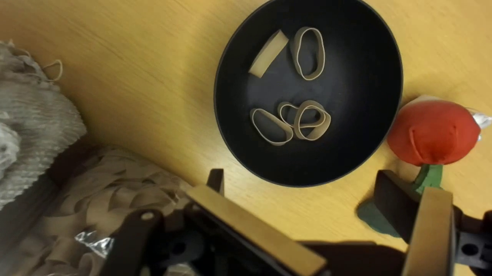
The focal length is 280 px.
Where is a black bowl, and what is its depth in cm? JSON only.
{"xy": [358, 95], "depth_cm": 30.6}
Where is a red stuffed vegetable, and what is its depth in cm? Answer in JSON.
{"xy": [434, 132], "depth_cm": 28.6}
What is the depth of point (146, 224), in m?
0.098
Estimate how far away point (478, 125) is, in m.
0.287
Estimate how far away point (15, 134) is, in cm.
17.5
